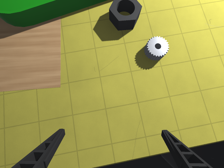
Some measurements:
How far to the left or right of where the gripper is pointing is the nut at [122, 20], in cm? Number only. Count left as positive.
-1.2
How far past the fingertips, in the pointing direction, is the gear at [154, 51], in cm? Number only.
6.5
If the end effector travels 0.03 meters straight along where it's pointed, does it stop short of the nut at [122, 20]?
yes
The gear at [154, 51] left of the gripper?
no
